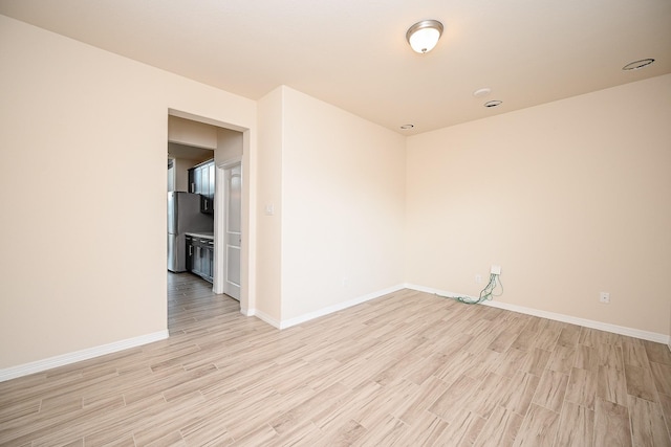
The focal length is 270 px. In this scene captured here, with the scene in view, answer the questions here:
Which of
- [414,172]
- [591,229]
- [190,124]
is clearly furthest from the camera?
[414,172]

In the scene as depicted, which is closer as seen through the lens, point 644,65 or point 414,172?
point 644,65

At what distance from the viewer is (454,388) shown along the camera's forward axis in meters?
2.03

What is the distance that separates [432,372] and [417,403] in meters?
0.45

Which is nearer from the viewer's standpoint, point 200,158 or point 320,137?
point 320,137

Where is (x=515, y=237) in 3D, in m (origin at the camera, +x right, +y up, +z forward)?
(2.53, -0.19, 3.74)

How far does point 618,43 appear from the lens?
2266 millimetres

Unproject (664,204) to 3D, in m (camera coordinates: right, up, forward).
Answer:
(3.45, 0.20, 2.79)

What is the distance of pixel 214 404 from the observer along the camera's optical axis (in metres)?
1.84

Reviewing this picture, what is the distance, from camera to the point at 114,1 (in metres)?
1.87

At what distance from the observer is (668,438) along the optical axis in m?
1.57

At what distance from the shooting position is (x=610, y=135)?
121 inches

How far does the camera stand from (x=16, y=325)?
2.11 metres

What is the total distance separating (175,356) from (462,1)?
369 cm

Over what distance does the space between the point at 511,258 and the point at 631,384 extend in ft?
6.15

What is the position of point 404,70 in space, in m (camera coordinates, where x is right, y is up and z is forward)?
(0.70, 1.56, 2.71)

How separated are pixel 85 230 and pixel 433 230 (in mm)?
4542

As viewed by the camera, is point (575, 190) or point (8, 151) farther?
point (575, 190)

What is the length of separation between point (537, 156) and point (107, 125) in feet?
16.2

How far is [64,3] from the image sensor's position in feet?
6.21

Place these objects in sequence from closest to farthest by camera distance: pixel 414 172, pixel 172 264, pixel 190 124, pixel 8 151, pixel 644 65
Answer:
1. pixel 8 151
2. pixel 644 65
3. pixel 190 124
4. pixel 414 172
5. pixel 172 264

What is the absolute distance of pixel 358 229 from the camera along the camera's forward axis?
13.2 ft

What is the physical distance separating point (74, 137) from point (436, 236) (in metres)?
4.71
